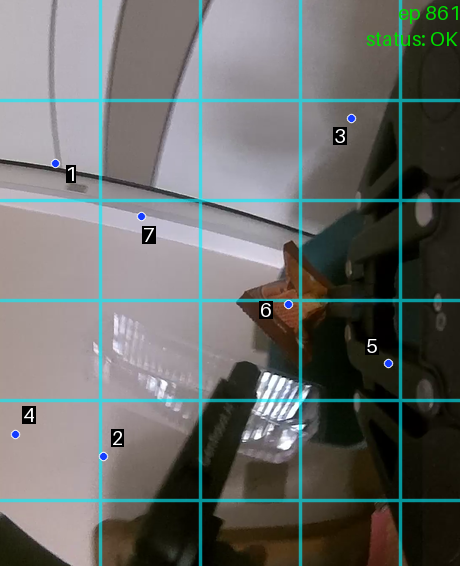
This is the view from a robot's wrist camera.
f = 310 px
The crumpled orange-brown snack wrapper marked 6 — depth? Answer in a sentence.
I'd estimate 13.3 centimetres.
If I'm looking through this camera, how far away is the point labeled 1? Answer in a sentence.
I'd say 48.4 centimetres.
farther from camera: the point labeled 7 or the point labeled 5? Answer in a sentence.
The farther one is the point labeled 7.
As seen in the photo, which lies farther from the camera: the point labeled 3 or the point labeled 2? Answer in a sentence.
I'd go with the point labeled 2.
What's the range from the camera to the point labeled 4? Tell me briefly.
Roughly 37.1 centimetres from the viewpoint.
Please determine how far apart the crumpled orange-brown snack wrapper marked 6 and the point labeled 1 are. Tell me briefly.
Best guess: 54.2 centimetres.
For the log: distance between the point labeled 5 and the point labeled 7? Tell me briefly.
Estimated: 52.3 centimetres.
